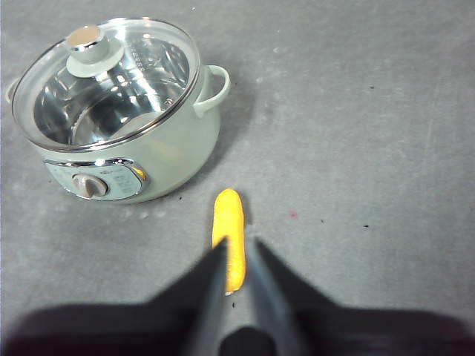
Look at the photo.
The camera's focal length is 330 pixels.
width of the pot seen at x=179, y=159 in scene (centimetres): 21.9
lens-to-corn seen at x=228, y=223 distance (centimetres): 39.6
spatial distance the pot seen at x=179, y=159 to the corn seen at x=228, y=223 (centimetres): 10.0
